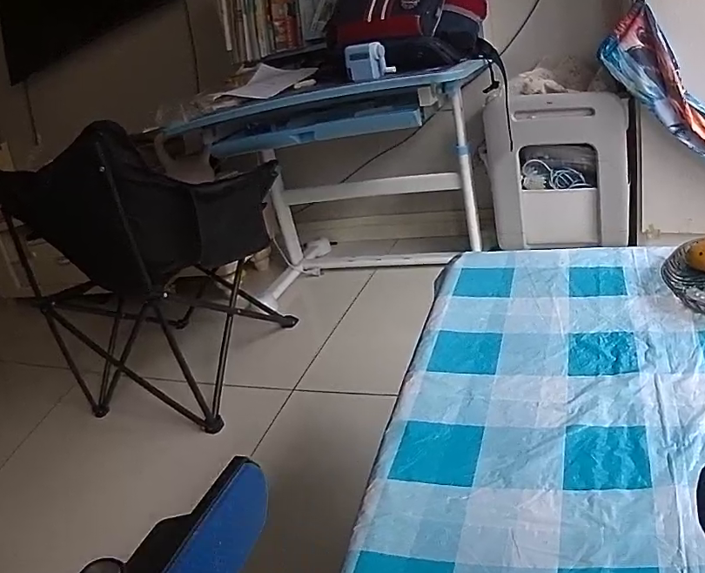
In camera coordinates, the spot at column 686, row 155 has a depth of 1092 mm.
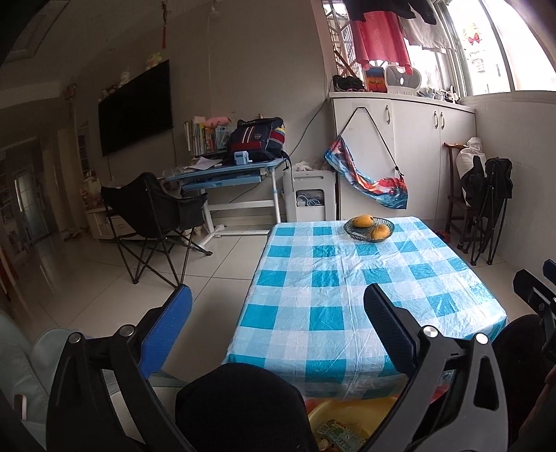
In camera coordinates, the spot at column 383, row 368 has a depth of 216 mm.
